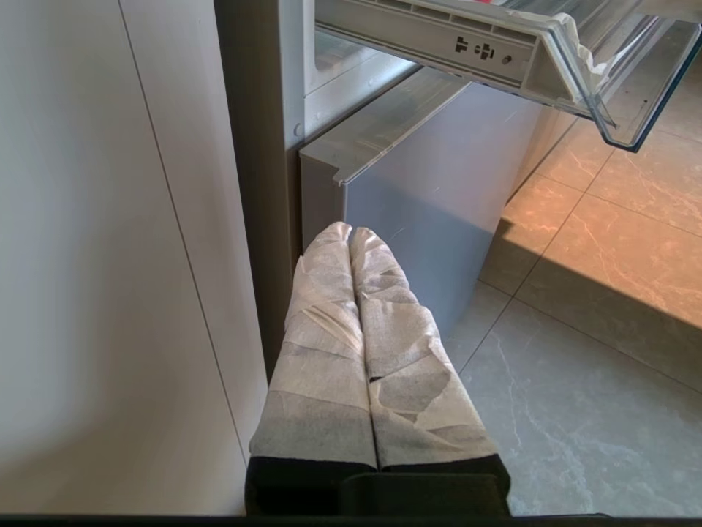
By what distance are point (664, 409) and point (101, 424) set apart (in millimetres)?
1197

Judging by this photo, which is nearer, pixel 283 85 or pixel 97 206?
pixel 97 206

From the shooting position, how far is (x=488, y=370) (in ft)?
3.86

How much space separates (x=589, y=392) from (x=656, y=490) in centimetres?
22.1

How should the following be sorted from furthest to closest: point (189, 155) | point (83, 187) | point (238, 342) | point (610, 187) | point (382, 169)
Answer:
point (610, 187), point (238, 342), point (382, 169), point (189, 155), point (83, 187)

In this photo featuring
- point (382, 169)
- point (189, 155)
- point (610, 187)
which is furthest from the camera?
point (610, 187)

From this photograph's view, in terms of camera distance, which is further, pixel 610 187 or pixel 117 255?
pixel 610 187

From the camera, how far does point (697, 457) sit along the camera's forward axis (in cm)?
107.5

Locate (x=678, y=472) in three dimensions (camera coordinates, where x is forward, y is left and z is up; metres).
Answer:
(1.049, -0.668, -0.431)

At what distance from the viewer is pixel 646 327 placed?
1295 millimetres

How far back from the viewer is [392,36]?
1.218ft

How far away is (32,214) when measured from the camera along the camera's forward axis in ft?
0.83

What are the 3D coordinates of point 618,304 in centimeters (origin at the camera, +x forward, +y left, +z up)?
(134.2, -70.2, -10.8)

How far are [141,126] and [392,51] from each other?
0.664ft

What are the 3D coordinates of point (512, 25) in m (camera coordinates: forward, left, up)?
(0.315, -0.100, 0.150)

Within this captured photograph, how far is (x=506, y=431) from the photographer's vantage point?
107.8cm

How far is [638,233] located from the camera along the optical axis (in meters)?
1.53

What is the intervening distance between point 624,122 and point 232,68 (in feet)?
0.93

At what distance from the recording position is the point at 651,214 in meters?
1.59

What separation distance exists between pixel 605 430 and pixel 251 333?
0.91 metres

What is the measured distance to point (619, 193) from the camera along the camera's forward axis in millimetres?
1655

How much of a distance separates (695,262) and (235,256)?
1489 millimetres

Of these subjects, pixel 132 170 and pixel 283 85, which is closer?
pixel 132 170
